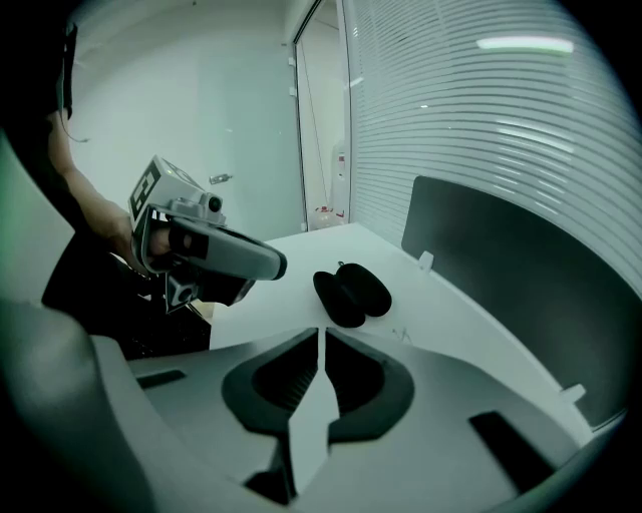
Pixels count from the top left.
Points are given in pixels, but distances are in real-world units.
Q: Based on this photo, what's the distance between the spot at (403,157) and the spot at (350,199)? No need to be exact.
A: 13 inches
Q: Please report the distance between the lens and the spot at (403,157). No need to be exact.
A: 15 inches
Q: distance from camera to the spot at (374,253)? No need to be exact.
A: 18 inches
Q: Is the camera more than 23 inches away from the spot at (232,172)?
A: yep
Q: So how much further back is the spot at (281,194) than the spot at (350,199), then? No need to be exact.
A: 26 inches
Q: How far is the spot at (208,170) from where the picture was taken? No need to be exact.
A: 40 inches
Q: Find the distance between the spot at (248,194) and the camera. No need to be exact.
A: 49 inches
